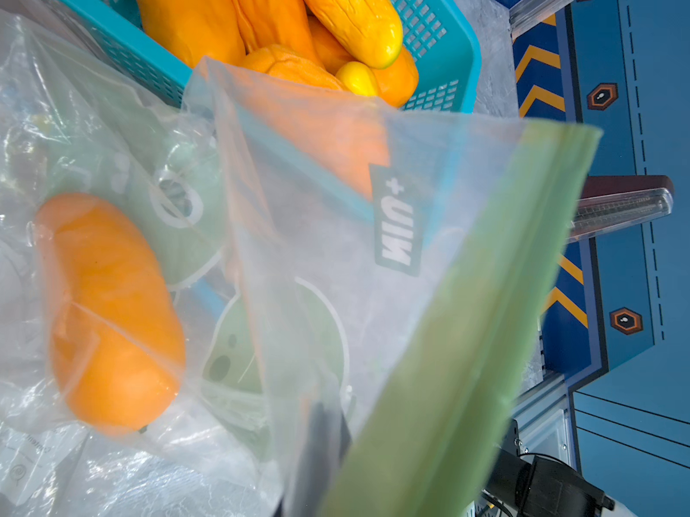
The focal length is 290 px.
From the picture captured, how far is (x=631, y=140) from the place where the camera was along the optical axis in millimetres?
547

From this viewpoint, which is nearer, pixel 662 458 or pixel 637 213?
pixel 637 213

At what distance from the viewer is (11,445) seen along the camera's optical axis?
0.615 feet

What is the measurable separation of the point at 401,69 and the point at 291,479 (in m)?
0.37

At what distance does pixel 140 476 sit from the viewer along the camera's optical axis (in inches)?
9.13

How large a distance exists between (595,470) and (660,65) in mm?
722

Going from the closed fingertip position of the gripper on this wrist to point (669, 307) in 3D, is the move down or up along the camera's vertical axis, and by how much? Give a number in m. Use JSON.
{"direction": "down", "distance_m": 0.029}

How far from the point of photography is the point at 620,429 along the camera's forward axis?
60.2cm

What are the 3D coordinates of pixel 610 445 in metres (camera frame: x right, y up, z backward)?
(0.524, -0.347, -0.617)

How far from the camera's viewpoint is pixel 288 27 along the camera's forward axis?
0.829 ft

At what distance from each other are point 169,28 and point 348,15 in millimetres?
149

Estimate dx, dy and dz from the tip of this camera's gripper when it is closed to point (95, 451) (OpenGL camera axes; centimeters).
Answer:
(-18.7, -9.1, -11.8)

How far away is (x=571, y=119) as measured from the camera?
614 millimetres

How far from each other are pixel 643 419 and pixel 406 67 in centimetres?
71.8

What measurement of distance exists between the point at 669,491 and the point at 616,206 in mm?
508

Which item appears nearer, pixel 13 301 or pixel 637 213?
pixel 13 301

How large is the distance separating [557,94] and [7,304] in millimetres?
879

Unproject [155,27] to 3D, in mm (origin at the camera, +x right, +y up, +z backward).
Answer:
(-138, 156, -198)

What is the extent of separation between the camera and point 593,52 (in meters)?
0.58

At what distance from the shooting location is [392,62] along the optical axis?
0.923ft

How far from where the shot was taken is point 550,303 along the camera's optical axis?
2.212 ft

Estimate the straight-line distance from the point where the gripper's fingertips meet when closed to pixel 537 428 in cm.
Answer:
67.1

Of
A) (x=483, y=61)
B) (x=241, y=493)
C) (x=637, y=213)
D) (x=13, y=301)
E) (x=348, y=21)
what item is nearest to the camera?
(x=13, y=301)

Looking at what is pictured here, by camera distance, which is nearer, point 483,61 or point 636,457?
point 483,61

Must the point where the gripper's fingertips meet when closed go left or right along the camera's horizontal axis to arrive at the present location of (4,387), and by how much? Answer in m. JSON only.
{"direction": "left", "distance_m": 0.228}

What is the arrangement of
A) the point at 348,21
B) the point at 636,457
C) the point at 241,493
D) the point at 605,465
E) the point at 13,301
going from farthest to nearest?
the point at 605,465 → the point at 636,457 → the point at 241,493 → the point at 348,21 → the point at 13,301

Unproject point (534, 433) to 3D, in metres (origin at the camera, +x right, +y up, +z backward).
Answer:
(0.357, -0.311, -0.580)
